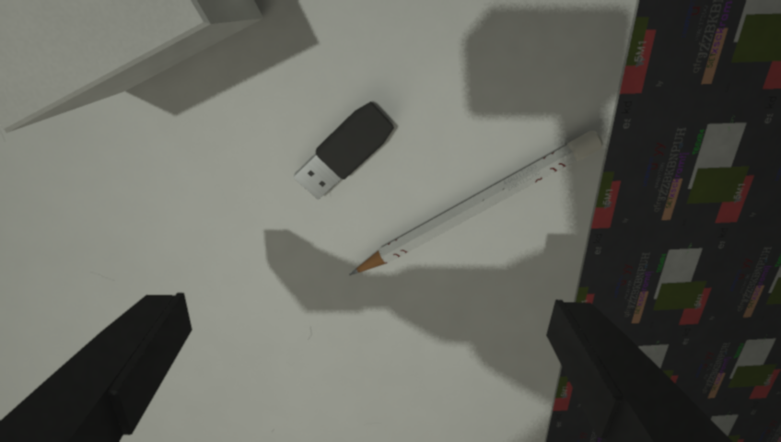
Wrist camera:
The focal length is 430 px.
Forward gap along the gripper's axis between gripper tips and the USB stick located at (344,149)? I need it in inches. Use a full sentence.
The approach-axis offset between the TCP and the USB stick located at (344,149) is 2 in.
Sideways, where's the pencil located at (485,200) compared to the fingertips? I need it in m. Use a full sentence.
I need to move sideways to line up with the pencil located at (485,200), and the move is 0.04 m right.
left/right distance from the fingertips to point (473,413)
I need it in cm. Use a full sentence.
The lateral shift required before the jaws line up with point (473,413) is 5 cm right.
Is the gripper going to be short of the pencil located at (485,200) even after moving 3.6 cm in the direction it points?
yep
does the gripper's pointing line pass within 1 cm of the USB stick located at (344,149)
nope
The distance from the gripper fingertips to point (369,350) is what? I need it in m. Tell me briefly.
Measured from the fingertips, point (369,350) is 0.08 m away.
